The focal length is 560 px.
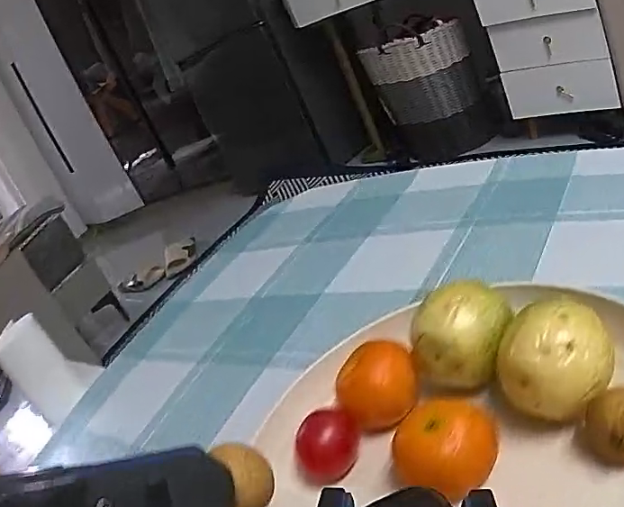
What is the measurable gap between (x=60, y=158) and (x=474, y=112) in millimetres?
2757

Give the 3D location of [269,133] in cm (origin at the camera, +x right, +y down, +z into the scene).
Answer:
(-19.4, -53.0, 240.4)

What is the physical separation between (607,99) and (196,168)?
2133 millimetres

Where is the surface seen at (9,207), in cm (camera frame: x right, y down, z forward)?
(-215.7, -43.0, 352.6)

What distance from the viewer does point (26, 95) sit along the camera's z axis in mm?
3262

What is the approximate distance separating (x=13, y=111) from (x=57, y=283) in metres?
2.408

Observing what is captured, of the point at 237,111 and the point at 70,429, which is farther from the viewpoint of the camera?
the point at 237,111

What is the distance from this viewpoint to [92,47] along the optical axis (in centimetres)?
283.5

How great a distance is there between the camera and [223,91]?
95.28 inches

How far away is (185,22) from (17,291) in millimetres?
1501

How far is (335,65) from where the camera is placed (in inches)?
89.16

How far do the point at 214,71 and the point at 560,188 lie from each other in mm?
2188

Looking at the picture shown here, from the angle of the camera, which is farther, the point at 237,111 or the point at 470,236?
the point at 237,111

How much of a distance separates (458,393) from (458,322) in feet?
0.139

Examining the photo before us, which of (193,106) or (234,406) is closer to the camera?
(234,406)

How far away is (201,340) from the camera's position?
460mm

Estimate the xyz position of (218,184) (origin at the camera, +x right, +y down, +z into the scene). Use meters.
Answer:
(-0.520, -0.393, 3.032)

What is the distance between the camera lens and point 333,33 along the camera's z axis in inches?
81.86

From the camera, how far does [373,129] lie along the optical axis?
7.336 feet

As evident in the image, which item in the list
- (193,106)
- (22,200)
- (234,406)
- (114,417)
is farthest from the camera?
(22,200)

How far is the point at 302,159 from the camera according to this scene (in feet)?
7.836

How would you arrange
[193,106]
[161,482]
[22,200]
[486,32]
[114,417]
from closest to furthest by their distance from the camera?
[161,482] → [114,417] → [486,32] → [193,106] → [22,200]

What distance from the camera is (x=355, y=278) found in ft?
1.434
